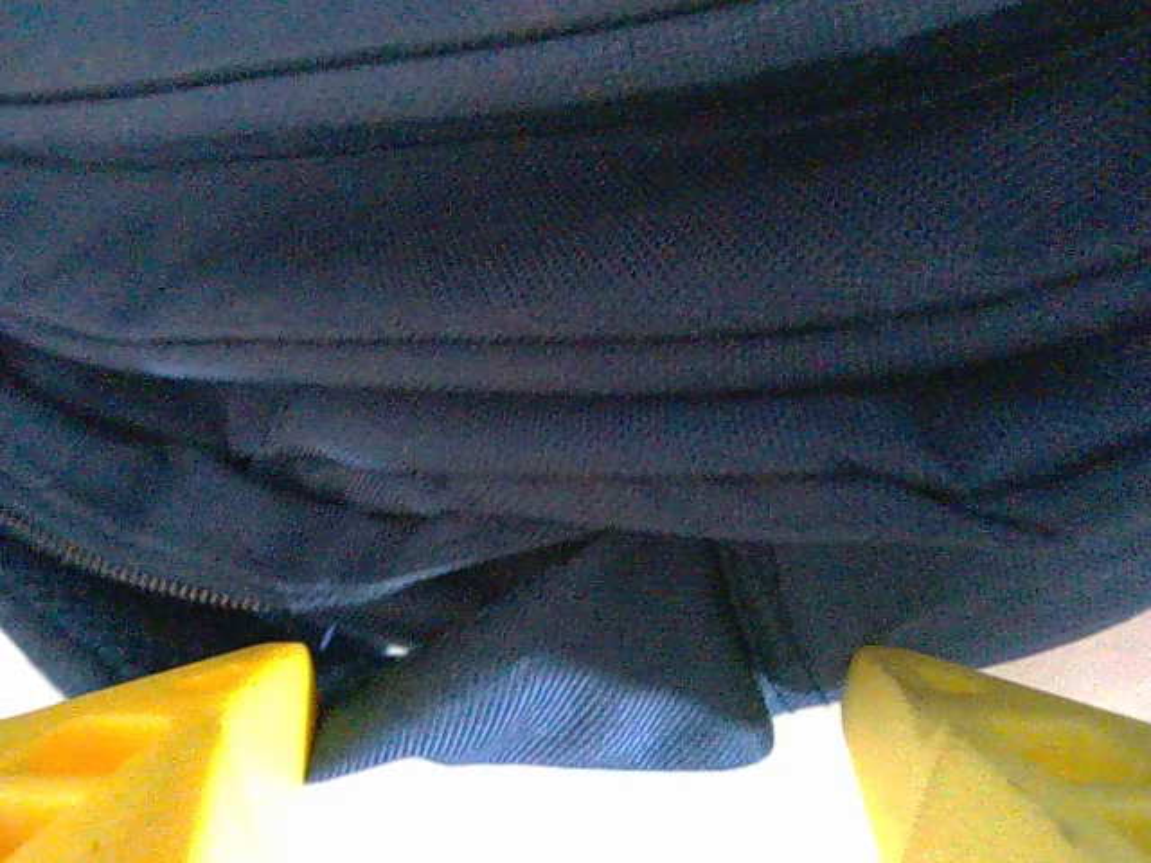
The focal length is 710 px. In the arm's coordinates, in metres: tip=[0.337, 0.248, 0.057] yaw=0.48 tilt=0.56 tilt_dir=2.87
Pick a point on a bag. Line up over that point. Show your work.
Bag: at (588, 367)
Spot straight below the gripper: (582, 684)
Offset right in the picture ≈ 0.005 m
Offset up in the picture ≈ 0.042 m
Picture right, in the arm's axes = (cos(yaw), sin(yaw)) = (cos(0.48), sin(0.48)) = (0.887, 0.462)
Picture up, in the arm's axes = (-sin(yaw), cos(yaw)) = (-0.462, 0.887)
Move = offset right × picture right + offset up × picture up = 0.005 × (0.887, 0.462) + 0.042 × (-0.462, 0.887) = (-0.015, 0.040) m
Target = tip + move = (0.337, 0.248) + (-0.015, 0.040) = (0.322, 0.288) m
Distance to move = √((-0.015)² + 0.040²) = 0.043 m
Lined up before the move (within 0.02 m)? 0.043 ≥ 0.02, so no
